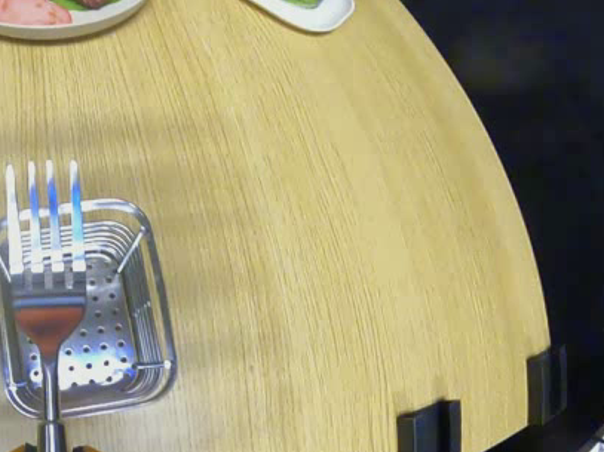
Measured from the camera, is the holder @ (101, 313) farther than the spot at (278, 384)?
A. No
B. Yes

A

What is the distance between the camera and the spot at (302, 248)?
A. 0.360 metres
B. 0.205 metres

A

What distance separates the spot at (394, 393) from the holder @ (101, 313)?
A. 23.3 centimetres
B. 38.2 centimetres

A

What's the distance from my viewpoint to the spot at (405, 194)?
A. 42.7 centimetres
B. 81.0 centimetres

A

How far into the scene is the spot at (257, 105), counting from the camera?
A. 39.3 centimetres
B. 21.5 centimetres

A

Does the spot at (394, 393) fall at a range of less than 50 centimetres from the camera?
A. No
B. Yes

B

